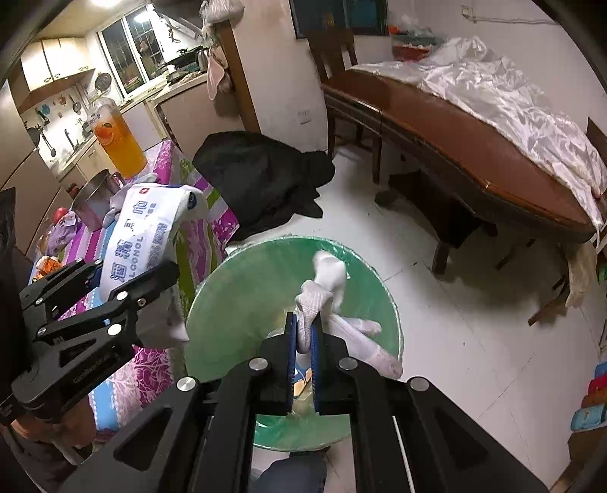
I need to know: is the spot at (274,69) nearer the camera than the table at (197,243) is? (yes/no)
No.
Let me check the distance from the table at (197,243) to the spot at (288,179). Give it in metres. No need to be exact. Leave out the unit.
0.87
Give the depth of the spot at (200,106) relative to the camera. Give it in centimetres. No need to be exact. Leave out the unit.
122
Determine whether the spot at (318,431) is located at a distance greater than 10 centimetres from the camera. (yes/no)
Yes.
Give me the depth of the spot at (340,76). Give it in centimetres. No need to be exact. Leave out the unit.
64
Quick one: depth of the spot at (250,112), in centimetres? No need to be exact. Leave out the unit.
122
